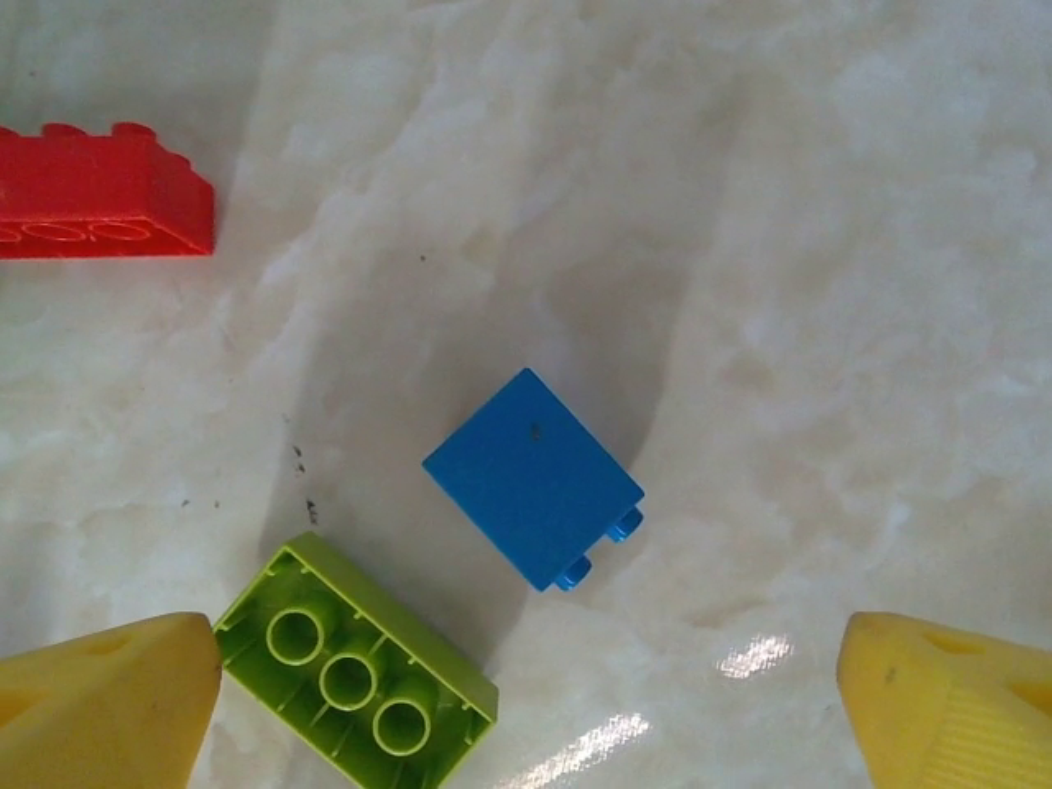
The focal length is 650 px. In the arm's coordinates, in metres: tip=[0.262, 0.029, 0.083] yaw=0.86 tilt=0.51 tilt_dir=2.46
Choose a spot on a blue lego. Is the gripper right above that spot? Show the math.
Blue lego: at (523, 469)
Where the gripper would land: (532, 577)
Gap right in the picture ≈ -0.002 m
Gap up in the picture ≈ 0.024 m
Picture right, in the arm's axes = (cos(yaw), sin(yaw)) = (cos(0.86), sin(0.86)) = (0.652, 0.758)
Picture up, in the arm's axes = (-sin(yaw), cos(yaw)) = (-0.758, 0.652)
Move = gap right × picture right + gap up × picture up = -0.002 × (0.652, 0.758) + 0.024 × (-0.758, 0.652) = (-0.019, 0.014) m
New position = tip + move = (0.262, 0.029) + (-0.019, 0.014) = (0.243, 0.043) m
Distance to move = √((-0.019)² + 0.014²) = 0.024 m
Lined up (within 0.02 m)? 0.024 ≥ 0.02, so no
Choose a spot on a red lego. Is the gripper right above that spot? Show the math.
Red lego: at (83, 196)
Where the gripper would land: (532, 577)
Gap right in the picture ≈ -0.099 m
Gap up in the picture ≈ 0.083 m
Picture right, in the arm's axes = (cos(yaw), sin(yaw)) = (cos(0.86), sin(0.86)) = (0.652, 0.758)
Picture up, in the arm's axes = (-sin(yaw), cos(yaw)) = (-0.758, 0.652)
Move = gap right × picture right + gap up × picture up = -0.099 × (0.652, 0.758) + 0.083 × (-0.758, 0.652) = (-0.127, -0.021) m
New position = tip + move = (0.262, 0.029) + (-0.127, -0.021) = (0.135, 0.008) m
Distance to move = √((-0.127)² + (-0.021)²) = 0.129 m
Lined up (within 0.02 m)? 0.129 ≥ 0.02, so no
